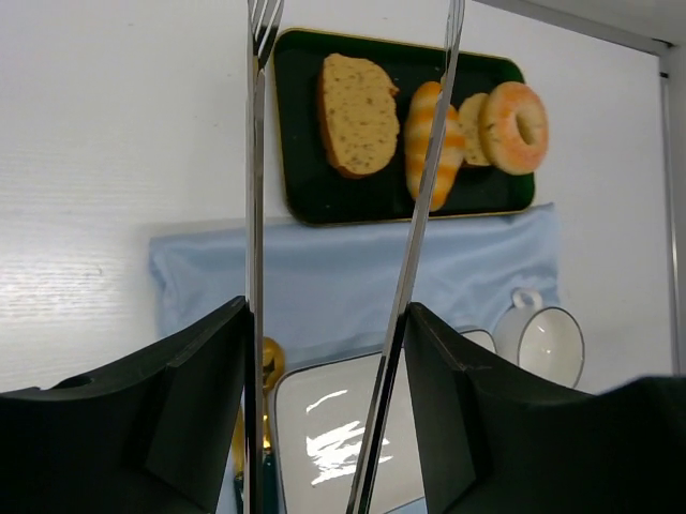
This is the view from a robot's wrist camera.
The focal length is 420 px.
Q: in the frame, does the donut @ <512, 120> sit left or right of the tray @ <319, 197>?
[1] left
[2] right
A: 2
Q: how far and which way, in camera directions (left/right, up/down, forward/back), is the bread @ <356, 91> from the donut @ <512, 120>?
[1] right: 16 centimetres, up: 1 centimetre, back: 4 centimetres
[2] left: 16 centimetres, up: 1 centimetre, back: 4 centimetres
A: 2
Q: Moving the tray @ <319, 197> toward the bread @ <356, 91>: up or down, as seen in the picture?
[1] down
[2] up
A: 2
